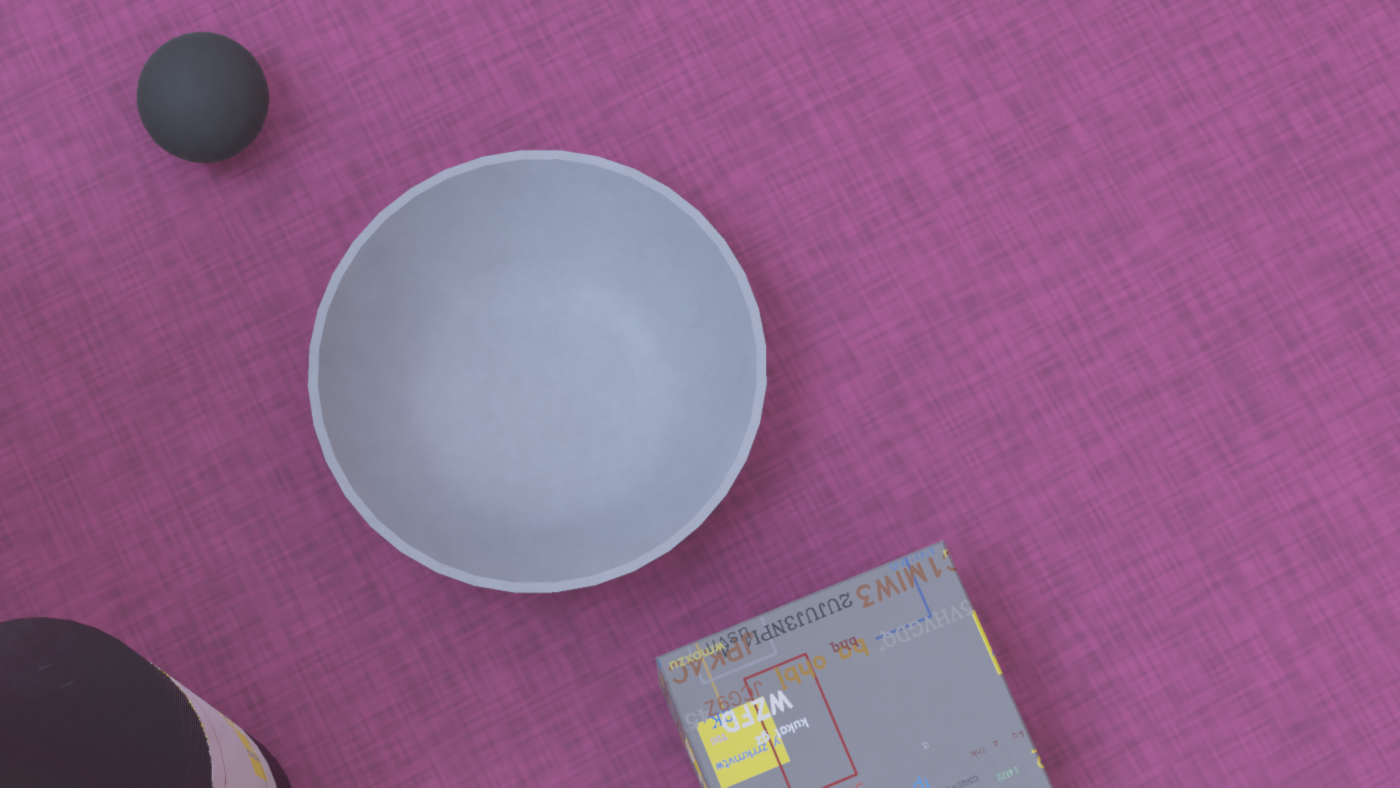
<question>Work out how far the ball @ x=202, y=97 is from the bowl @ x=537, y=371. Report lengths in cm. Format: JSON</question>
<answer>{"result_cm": 13.8}</answer>
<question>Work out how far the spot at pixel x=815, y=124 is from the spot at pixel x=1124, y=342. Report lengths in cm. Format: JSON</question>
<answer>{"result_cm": 12.6}</answer>
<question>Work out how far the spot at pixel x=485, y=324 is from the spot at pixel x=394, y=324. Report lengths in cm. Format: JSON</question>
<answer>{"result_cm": 3.1}</answer>
